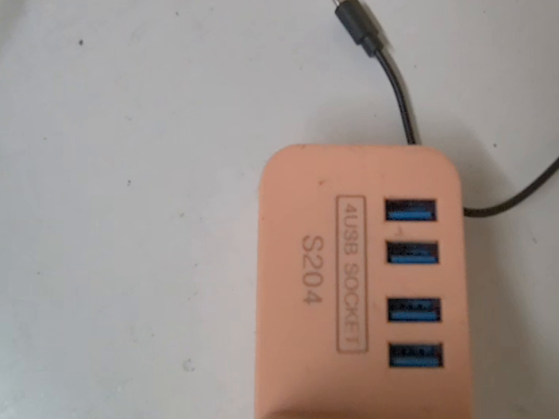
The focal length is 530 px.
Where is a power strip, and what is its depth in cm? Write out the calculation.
Pixel: (363, 344)
Edges: (255, 366), (470, 358)
Apparent size = √((470 - 255)² + (366 - 358)²) = 215 px
Actual size ≈ 4.8 cm
Depth = focal length × actual size / apparent size = 530 × 4.8 / 215 = 11.8 cm
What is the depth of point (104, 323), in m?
0.15
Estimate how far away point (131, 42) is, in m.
0.16
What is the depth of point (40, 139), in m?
0.16
